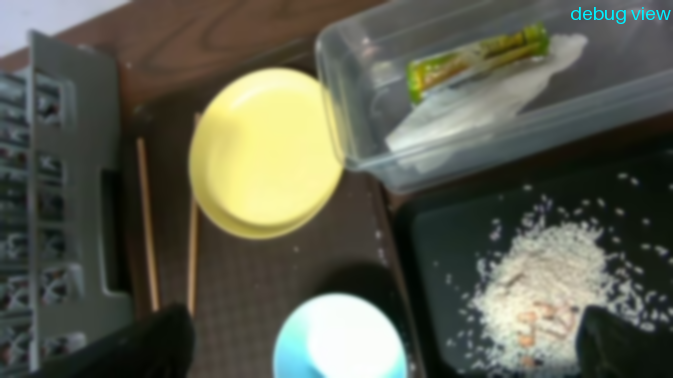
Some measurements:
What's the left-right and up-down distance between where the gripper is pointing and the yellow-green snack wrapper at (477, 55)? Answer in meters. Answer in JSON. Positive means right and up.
{"right_m": 0.088, "up_m": 0.040}
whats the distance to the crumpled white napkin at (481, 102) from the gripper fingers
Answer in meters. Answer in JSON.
{"result_m": 0.302}
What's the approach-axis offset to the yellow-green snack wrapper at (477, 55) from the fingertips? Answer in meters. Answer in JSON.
{"result_m": 0.316}
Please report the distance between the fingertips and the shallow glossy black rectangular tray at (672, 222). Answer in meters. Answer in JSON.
{"result_m": 0.339}
